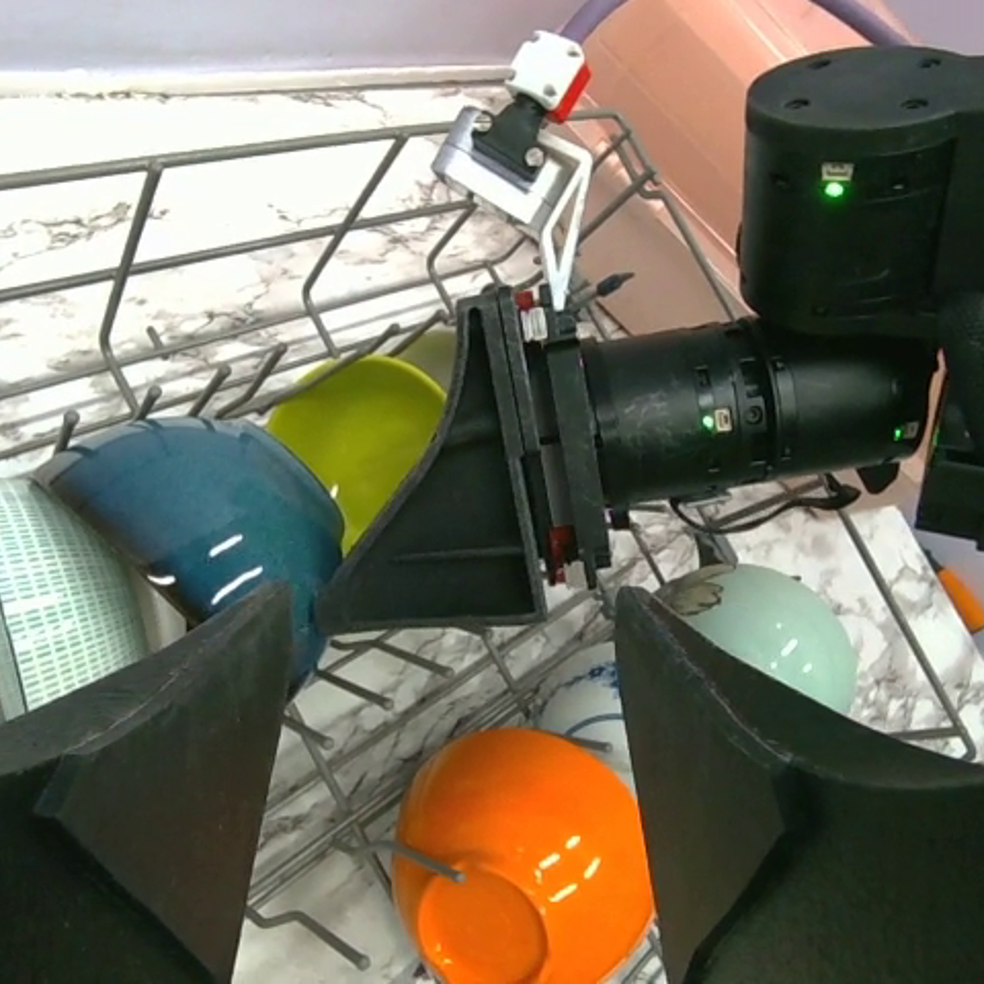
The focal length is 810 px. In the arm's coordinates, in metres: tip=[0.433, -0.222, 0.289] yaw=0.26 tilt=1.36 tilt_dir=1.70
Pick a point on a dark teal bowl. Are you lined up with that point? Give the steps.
Dark teal bowl: at (206, 503)
Spot straight below the gripper: (171, 769)
Gap right in the picture ≈ -0.028 m (measured in the arm's xy plane; from this camera angle, the point appears right of the landing spot)
Gap up in the picture ≈ 0.062 m
Picture right, in the arm's axes = (cos(yaw), sin(yaw)) = (cos(0.26), sin(0.26)) = (0.966, 0.257)
Picture up, in the arm's axes = (-sin(yaw), cos(yaw)) = (-0.257, 0.966)
Move = gap right × picture right + gap up × picture up = -0.028 × (0.966, 0.257) + 0.062 × (-0.257, 0.966) = (-0.043, 0.053) m
Target = tip + move = (0.433, -0.222) + (-0.043, 0.053) = (0.390, -0.169) m
Length of the move = √((-0.043)² + 0.053²) = 0.068 m
Lined up (within 0.02 m)? 0.068 ≥ 0.02, so no
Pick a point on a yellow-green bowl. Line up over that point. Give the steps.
Yellow-green bowl: at (361, 429)
Spot straight below the gripper: (171, 769)
Gap right in the picture ≈ 0.050 m
Gap up in the picture ≈ 0.152 m
Picture right, in the arm's axes = (cos(yaw), sin(yaw)) = (cos(0.26), sin(0.26)) = (0.966, 0.257)
Picture up, in the arm's axes = (-sin(yaw), cos(yaw)) = (-0.257, 0.966)
Move = gap right × picture right + gap up × picture up = 0.050 × (0.966, 0.257) + 0.152 × (-0.257, 0.966) = (0.009, 0.160) m
Target = tip + move = (0.433, -0.222) + (0.009, 0.160) = (0.442, -0.062) m
Length of the move = √(0.009² + 0.160²) = 0.160 m
Already lined up (within 0.02 m)? 0.160 ≥ 0.02, so no
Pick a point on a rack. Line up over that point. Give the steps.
Rack: at (232, 378)
Spot straight below the gripper: (171, 769)
Gap right in the picture ≈ -0.003 m
Gap up in the picture ≈ 0.204 m
Picture right, in the arm's axes = (cos(yaw), sin(yaw)) = (cos(0.26), sin(0.26)) = (0.966, 0.257)
Picture up, in the arm's axes = (-sin(yaw), cos(yaw)) = (-0.257, 0.966)
Move = gap right × picture right + gap up × picture up = -0.003 × (0.966, 0.257) + 0.204 × (-0.257, 0.966) = (-0.055, 0.196) m
Target = tip + move = (0.433, -0.222) + (-0.055, 0.196) = (0.378, -0.026) m
Length of the move = √((-0.055)² + 0.196²) = 0.204 m
Already lined up (within 0.02 m)? 0.204 ≥ 0.02, so no
